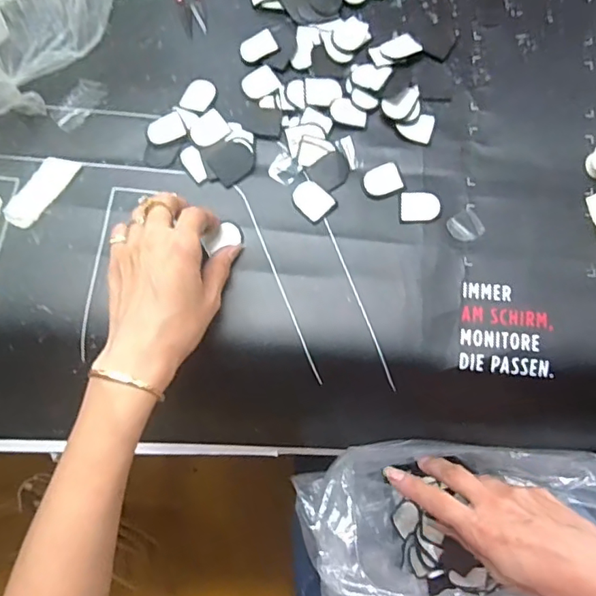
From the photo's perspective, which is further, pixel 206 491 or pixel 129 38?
pixel 206 491

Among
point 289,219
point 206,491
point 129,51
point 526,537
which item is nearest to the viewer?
point 526,537

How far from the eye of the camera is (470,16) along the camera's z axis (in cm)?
48.7

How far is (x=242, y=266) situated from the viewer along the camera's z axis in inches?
16.89

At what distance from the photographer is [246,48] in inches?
18.94

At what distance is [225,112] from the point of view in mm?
467

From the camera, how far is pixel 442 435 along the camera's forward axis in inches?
18.07

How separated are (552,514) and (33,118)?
1.668ft

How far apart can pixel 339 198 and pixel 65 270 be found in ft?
0.74

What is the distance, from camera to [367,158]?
1.471 ft

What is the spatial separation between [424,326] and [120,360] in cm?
21.9

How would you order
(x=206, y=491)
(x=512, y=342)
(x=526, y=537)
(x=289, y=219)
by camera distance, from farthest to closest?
1. (x=206, y=491)
2. (x=289, y=219)
3. (x=512, y=342)
4. (x=526, y=537)

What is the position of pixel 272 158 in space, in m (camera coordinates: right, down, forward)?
(-0.020, -0.113, 0.451)

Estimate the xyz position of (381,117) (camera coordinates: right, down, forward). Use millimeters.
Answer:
(69, -147, 452)

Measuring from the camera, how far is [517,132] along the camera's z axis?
0.45 meters

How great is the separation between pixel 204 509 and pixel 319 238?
84.1 centimetres

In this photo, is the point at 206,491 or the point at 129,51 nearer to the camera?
the point at 129,51

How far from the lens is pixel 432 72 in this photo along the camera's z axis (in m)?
0.47

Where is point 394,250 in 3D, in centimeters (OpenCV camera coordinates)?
(7.7, -3.6, 42.2)

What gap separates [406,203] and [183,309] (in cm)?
19.8

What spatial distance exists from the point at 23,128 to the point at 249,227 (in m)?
0.21

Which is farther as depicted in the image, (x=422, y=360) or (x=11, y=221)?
(x=11, y=221)

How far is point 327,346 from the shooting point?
405 millimetres
